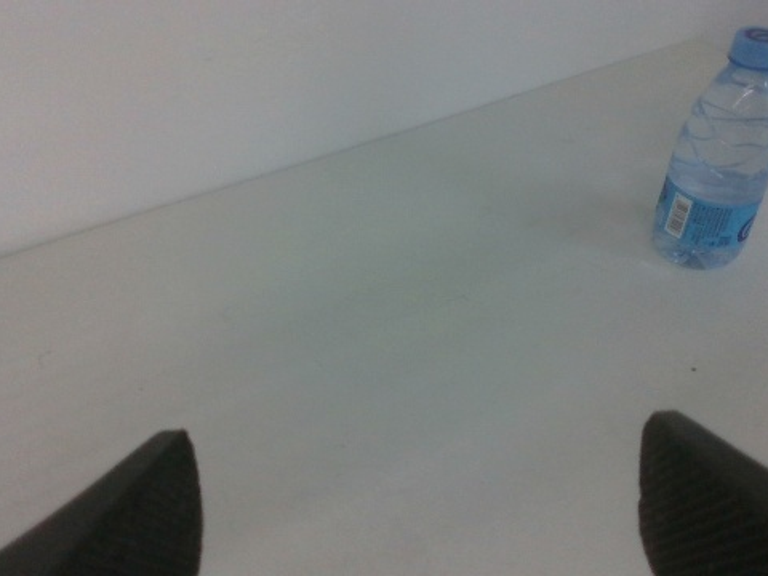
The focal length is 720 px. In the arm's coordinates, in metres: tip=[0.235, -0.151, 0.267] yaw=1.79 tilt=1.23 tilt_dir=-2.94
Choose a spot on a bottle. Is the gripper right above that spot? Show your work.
Bottle: at (720, 152)
Going straight down, the gripper lands: below the picture
Error right in the picture ≈ 0.205 m
Error up in the picture ≈ 0.337 m
Picture right, in the arm's axes = (cos(yaw), sin(yaw)) = (cos(1.79), sin(1.79)) = (-0.217, 0.976)
Picture up, in the arm's axes = (-sin(yaw), cos(yaw)) = (-0.976, -0.217)
Move = error right × picture right + error up × picture up = 0.205 × (-0.217, 0.976) + 0.337 × (-0.976, -0.217) = (-0.373, 0.127) m
New position = tip + move = (0.235, -0.151) + (-0.373, 0.127) = (-0.138, -0.024) m
Length of the move = √((-0.373)² + 0.127²) = 0.394 m
Lined up (within 0.02 m)? 0.394 ≥ 0.02, so no
